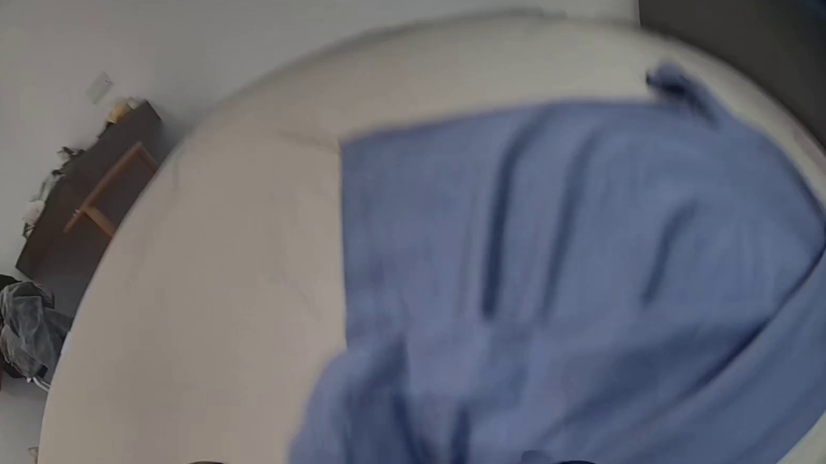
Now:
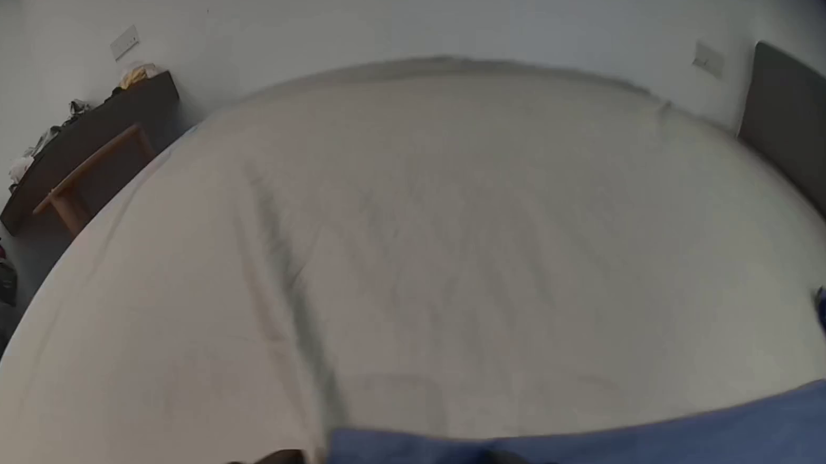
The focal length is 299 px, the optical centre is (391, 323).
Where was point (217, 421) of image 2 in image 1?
[307, 169]
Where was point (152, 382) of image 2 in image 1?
[264, 182]
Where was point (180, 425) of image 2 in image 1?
[288, 179]
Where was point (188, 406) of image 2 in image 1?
[290, 174]
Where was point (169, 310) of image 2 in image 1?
[262, 166]
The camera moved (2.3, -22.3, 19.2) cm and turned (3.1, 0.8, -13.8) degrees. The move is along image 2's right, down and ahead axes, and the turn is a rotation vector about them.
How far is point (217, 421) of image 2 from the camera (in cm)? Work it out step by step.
Match in image 1: (307, 169)
Lens distortion: too large to triangulate
Depth by eye ≈ 12.0 cm
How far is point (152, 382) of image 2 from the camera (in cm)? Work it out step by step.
Match in image 1: (264, 182)
Lens distortion: too large to triangulate
Depth by eye ≈ 13.7 cm
